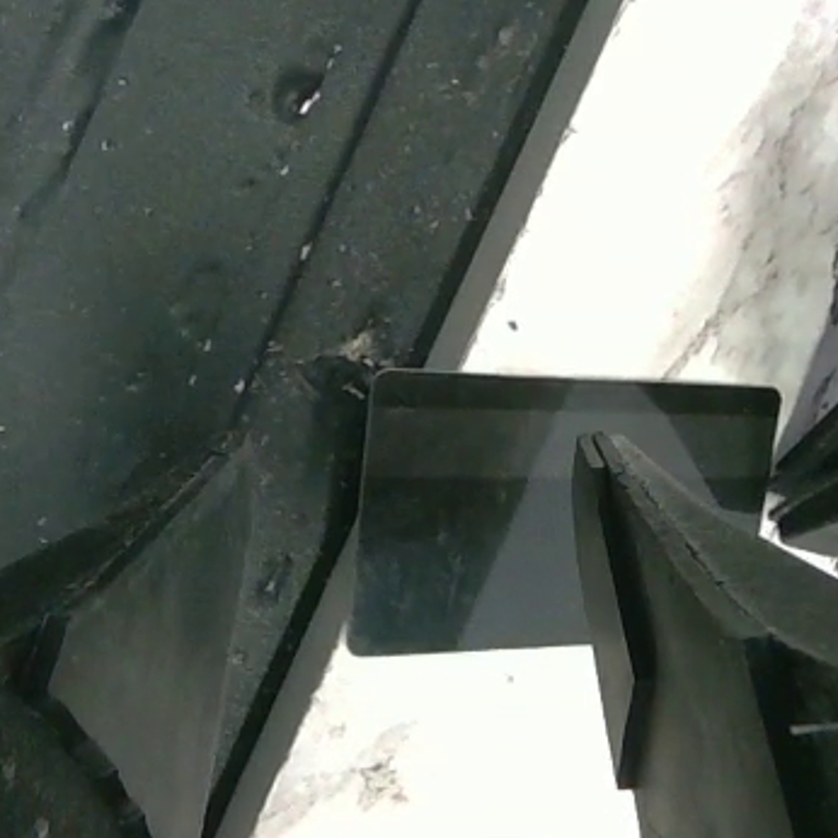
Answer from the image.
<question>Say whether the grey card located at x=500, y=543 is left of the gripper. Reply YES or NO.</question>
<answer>NO</answer>
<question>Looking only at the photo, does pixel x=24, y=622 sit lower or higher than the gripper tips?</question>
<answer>lower</answer>
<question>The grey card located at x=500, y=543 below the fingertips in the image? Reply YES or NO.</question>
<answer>YES</answer>
